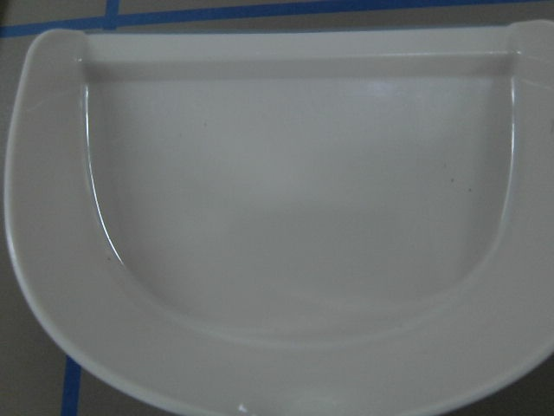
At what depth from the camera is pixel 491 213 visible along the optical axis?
0.215 metres

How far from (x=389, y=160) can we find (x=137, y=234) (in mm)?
146

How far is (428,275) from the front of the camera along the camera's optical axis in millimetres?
209

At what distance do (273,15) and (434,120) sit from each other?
14.8 cm

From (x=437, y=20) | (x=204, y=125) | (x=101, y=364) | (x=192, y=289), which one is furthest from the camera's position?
(x=437, y=20)

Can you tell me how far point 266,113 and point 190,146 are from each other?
4.8 centimetres

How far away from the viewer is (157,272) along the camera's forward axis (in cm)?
21.5

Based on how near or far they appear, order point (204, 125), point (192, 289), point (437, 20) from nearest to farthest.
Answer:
point (192, 289) < point (204, 125) < point (437, 20)

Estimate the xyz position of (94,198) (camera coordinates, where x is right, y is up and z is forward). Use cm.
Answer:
(-10.2, 0.6, 22.4)

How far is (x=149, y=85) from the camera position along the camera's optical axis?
0.790 feet

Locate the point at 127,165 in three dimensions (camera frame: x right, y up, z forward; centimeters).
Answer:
(-8.6, 2.6, 23.2)

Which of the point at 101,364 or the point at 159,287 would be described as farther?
the point at 159,287

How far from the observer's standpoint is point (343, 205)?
0.221 m

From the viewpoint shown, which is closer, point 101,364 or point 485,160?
point 101,364

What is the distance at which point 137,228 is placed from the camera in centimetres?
22.3

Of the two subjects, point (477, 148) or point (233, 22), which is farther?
point (233, 22)

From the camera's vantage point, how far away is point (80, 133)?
233 millimetres

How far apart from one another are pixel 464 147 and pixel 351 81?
0.243ft

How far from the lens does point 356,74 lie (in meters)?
0.237

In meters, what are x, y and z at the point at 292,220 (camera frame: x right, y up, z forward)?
(0.008, -0.006, 0.221)

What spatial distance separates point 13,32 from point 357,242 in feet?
1.046

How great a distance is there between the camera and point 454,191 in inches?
8.69

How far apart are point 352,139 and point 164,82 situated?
11.6 centimetres
